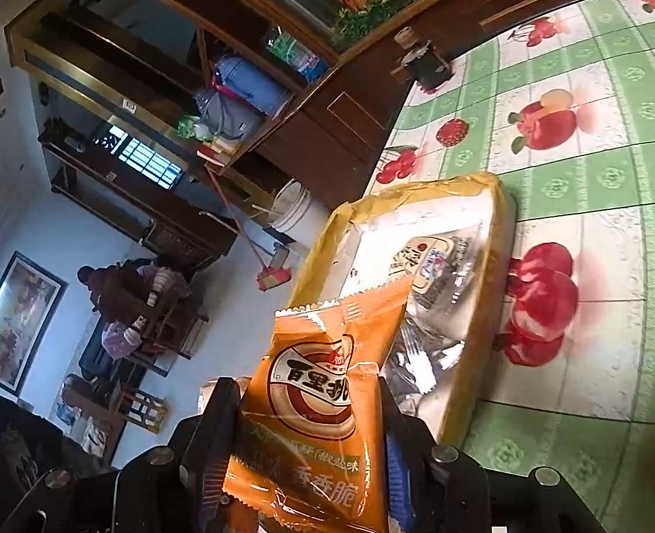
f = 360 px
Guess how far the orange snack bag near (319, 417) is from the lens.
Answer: 0.099 m from the camera.
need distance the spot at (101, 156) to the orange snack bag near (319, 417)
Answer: Just about 4.000 m.
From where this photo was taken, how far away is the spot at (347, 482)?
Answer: About 0.086 m.
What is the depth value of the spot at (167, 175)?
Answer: Roughly 4.428 m.
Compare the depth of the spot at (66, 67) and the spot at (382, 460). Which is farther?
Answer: The spot at (66, 67), I'd say.
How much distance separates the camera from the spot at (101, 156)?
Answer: Estimated at 3.113 m.
